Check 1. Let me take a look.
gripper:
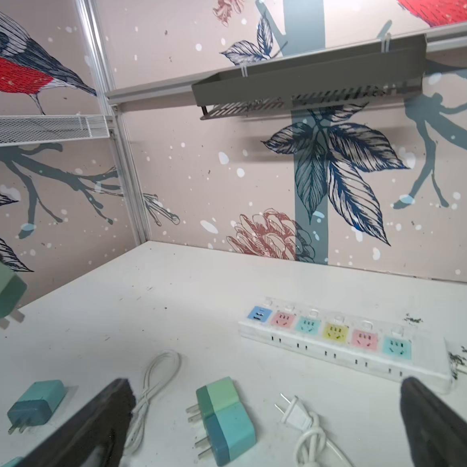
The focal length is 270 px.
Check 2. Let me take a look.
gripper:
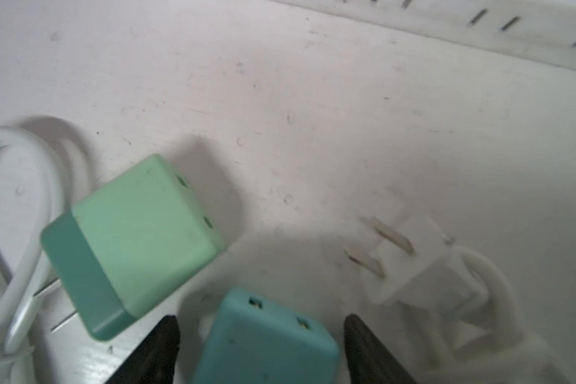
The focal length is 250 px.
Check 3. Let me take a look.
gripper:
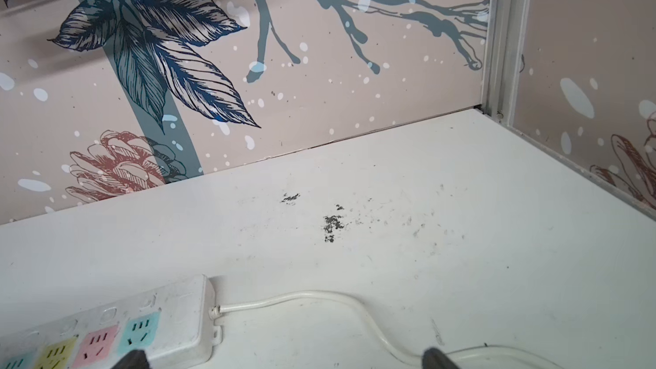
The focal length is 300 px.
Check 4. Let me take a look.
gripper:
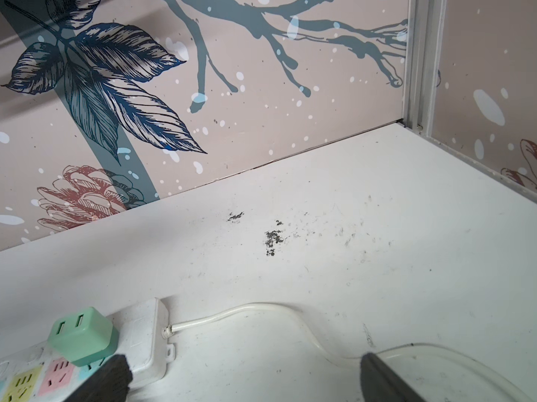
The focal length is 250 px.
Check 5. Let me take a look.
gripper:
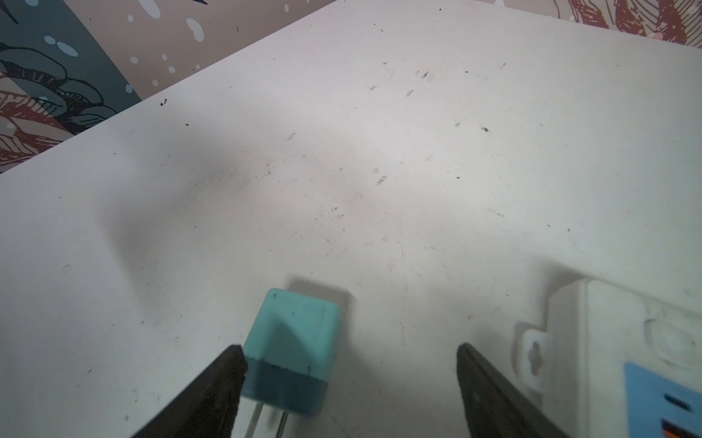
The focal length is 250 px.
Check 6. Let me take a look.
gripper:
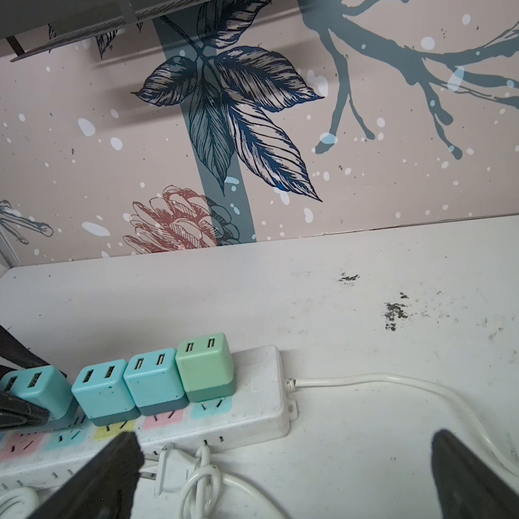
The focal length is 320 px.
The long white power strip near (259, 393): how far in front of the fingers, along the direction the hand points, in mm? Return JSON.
{"estimate_mm": 134}
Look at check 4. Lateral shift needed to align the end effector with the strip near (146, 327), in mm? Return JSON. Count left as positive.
{"left_mm": 98}
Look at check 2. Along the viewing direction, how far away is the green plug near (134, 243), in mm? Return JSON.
{"estimate_mm": 78}
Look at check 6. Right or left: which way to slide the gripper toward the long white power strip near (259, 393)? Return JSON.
{"estimate": "left"}
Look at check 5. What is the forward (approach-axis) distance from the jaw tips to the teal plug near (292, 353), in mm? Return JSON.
{"estimate_mm": 12}
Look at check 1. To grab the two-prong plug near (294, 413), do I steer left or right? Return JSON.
{"estimate": "right"}
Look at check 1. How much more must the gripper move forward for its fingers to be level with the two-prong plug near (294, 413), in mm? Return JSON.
{"estimate_mm": 127}
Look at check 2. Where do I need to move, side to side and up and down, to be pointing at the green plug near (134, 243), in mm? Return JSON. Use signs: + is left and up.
{"left_mm": 39, "up_mm": 37}
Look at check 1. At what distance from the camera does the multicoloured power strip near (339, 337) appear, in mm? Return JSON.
{"estimate_mm": 396}
